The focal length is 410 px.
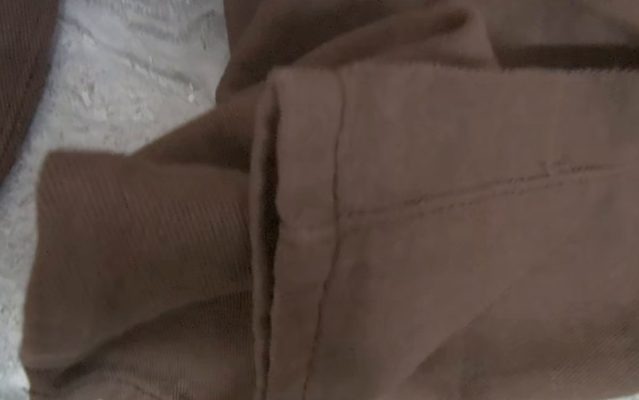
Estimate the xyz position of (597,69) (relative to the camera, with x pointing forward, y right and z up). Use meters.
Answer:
(0.141, 0.088, 0.037)

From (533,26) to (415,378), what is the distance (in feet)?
0.414

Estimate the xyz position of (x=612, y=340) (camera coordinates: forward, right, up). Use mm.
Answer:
(163, 117, -53)

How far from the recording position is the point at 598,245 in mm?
158

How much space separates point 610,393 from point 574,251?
6.1 cm

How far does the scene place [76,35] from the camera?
0.163 meters

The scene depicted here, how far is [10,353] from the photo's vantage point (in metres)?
0.160

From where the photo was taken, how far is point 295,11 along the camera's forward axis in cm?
15.6

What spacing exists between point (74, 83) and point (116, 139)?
0.025 metres

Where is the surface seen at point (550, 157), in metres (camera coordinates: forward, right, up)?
(0.134, 0.072, 0.011)

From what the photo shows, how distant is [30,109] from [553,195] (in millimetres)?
192

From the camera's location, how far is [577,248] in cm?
15.7

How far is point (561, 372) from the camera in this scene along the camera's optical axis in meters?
0.161

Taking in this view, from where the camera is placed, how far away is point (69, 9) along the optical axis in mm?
163

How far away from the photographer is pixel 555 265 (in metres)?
0.158

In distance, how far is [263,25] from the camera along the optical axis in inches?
6.15
